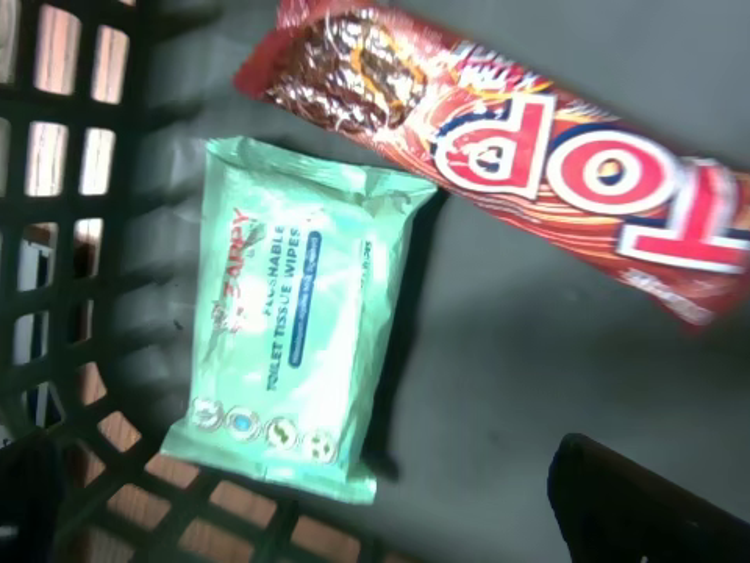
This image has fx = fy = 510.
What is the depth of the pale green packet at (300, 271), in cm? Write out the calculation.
Real span ≈ 12.2 cm
Edge pixels: (259, 479), (323, 160)
Span in the image = √((323 - 259)² + (479 - 160)²) = 325 px
Depth = focal length · real span / span in the image = 510 · 12.2 / 325 = 19.1 cm
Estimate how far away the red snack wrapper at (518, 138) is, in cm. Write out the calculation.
Real span ≈ 4.1 cm
Edge pixels: (484, 206), (549, 80)
Span in the image = √((549 - 484)² + (206 - 80)²) = 142 px
Depth = focal length · real span / span in the image = 510 · 4.1 / 142 = 14.7 cm
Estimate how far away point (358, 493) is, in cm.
18.8
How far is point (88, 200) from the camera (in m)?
0.20
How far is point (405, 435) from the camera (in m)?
0.20
